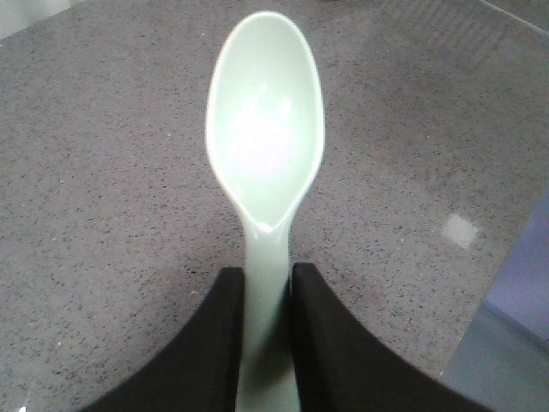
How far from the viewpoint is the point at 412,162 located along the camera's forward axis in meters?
0.50

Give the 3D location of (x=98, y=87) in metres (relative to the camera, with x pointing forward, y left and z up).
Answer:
(0.516, 0.202, 0.119)

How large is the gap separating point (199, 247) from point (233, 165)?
303 mm

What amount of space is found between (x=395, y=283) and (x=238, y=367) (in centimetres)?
34.4

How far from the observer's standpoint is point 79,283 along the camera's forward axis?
380 millimetres

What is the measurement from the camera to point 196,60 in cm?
56.2

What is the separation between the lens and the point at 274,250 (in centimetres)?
11.4

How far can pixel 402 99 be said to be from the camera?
0.56 meters

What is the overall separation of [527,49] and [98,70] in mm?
632

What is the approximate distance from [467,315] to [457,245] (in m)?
0.07

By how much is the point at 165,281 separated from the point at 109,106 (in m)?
0.23

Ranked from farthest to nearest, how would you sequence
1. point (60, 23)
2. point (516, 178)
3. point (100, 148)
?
point (60, 23) > point (516, 178) > point (100, 148)

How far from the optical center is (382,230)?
1.461 feet

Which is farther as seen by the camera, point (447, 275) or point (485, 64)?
point (485, 64)

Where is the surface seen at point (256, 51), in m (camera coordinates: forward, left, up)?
(0.117, 0.002, 0.037)

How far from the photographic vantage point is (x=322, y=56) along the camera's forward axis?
0.59m

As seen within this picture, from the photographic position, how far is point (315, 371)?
8.3 centimetres

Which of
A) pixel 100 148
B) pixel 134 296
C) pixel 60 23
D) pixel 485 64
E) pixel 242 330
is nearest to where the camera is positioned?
pixel 242 330

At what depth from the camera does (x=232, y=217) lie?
432 millimetres

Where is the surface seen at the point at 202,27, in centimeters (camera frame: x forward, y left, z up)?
(60.2, 8.9, 22.6)

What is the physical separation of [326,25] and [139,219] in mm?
410

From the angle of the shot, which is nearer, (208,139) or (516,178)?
(208,139)

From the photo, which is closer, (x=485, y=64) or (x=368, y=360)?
(x=368, y=360)
